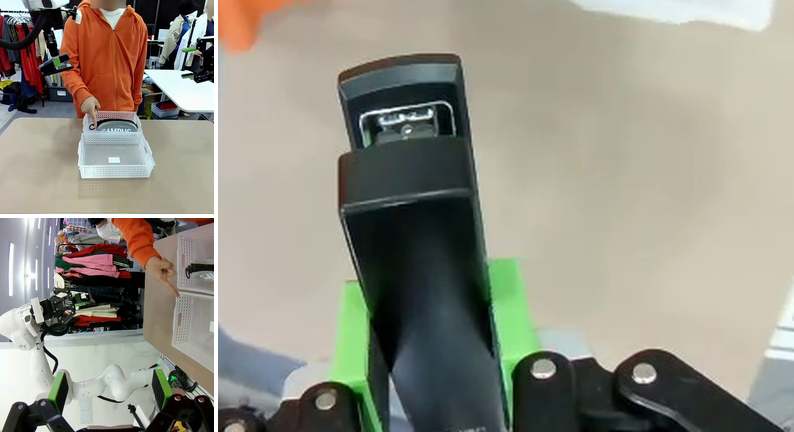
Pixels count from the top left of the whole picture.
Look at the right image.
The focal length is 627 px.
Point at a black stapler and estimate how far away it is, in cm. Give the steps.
Location: (413, 235)
Edges: (354, 266), (484, 248)
Apparent size = √((484 - 354)² + (266 - 248)²) = 131 px
Actual size ≈ 2.6 cm
Depth = focal length · actual size / apparent size = 627 · 2.6 / 131 = 12.4 cm
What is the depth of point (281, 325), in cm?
65.6
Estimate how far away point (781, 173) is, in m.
0.505
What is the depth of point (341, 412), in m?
0.102
